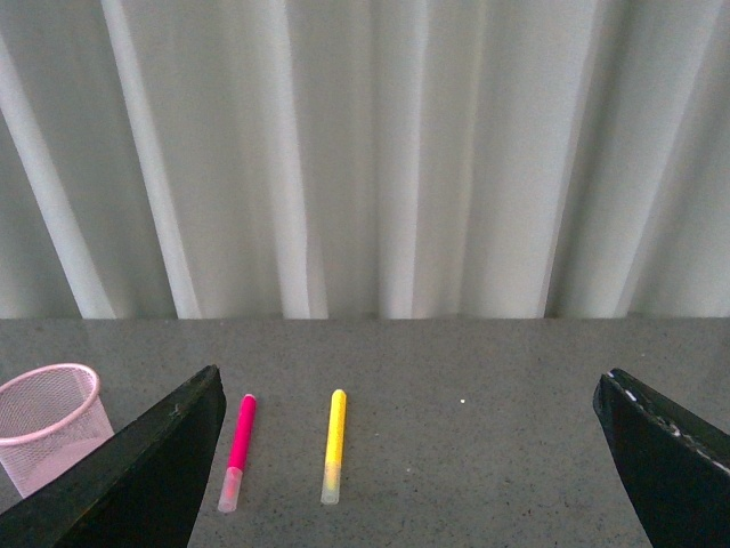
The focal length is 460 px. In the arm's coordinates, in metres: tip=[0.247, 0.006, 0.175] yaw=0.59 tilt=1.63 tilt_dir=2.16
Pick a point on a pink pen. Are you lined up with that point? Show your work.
Pink pen: pixel (237, 451)
Going straight down, the gripper lands: below the picture
Gap right in the picture ~ -0.137 m
Gap up in the picture ~ 0.229 m
Picture right, in the arm's axes = (cos(yaw), sin(yaw)) = (cos(0.59), sin(0.59)) = (0.831, 0.556)
Picture up, in the arm's axes = (-sin(yaw), cos(yaw)) = (-0.556, 0.831)
Move = gap right * picture right + gap up * picture up = -0.137 * (0.831, 0.556) + 0.229 * (-0.556, 0.831) = (-0.241, 0.114) m
New position = tip + move = (0.247, 0.006) + (-0.241, 0.114) = (0.006, 0.120) m
Distance to move = sqrt((-0.241)**2 + 0.114**2) = 0.267 m
Lined up (within 0.02 m)? 0.267 >= 0.02, so no
